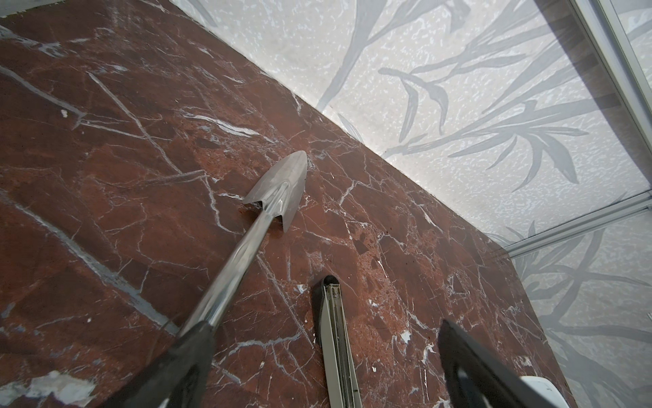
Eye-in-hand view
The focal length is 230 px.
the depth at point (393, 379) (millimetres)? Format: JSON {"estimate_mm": 277}
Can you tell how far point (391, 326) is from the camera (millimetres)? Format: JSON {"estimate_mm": 317}
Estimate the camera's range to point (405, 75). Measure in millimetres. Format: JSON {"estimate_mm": 472}
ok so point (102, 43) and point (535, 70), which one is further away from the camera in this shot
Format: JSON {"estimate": "point (535, 70)"}
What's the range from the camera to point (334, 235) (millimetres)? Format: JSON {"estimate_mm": 340}
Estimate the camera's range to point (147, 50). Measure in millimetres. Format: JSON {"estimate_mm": 308}
